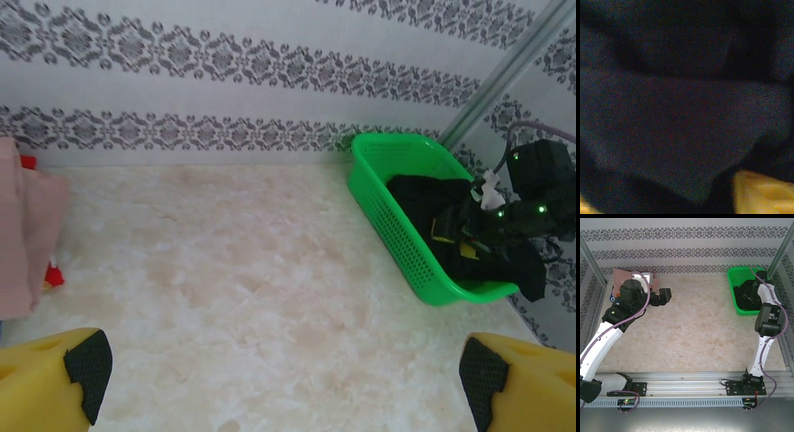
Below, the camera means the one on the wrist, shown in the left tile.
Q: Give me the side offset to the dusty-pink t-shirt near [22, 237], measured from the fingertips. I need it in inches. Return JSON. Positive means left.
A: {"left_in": 10.5}
